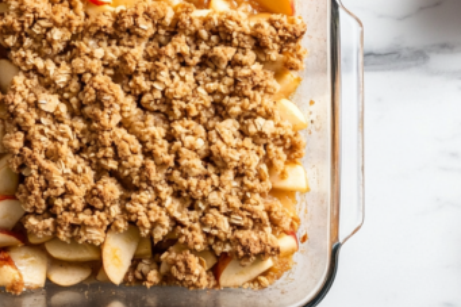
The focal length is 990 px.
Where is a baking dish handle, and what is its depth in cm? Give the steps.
Position in the image: (350, 126)
Edge pixels: (350, 12), (350, 234)
Apparent size = 234 - 12 = 222 px
Real size ~ 13.2 cm
Depth = focal length * real size / apparent size = 990 * 13.2 / 222 = 58.9 cm
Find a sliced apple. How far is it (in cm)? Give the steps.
Position in the image: (119, 253)
Edge pixels: (111, 281), (131, 225)
Apparent size = sqrt((131 - 111)**2 + (281 - 225)**2) = 59 px
Real size ~ 3.3 cm
Depth = focal length * real size / apparent size = 990 * 3.3 / 59 = 55.4 cm
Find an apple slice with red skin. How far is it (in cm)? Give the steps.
Position in the image: (239, 271)
Edge pixels: (215, 275), (272, 265)
Apparent size = sqrt((272 - 215)**2 + (275 - 265)**2) = 58 px
Real size ~ 3.2 cm
Depth = focal length * real size / apparent size = 990 * 3.2 / 58 = 54.6 cm
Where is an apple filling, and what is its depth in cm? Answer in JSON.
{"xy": [135, 127], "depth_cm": 54.7}
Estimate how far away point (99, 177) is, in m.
0.549
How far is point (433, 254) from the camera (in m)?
0.624
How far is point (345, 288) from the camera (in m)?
0.623
